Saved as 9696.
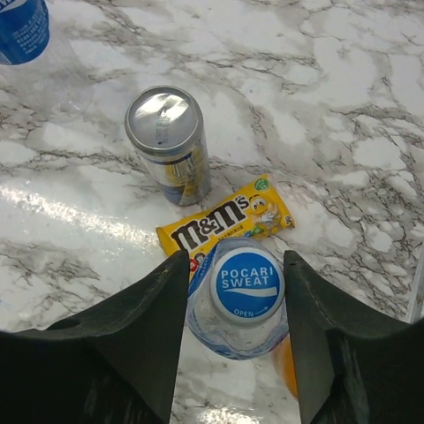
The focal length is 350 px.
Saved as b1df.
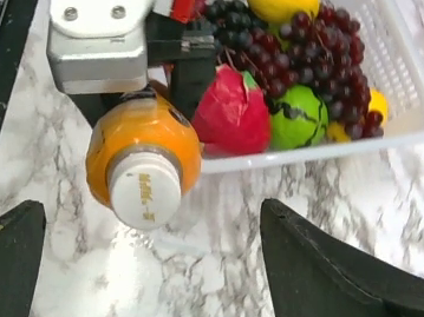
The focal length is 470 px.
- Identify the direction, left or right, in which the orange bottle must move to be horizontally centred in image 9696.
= left
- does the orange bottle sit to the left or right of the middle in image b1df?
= left
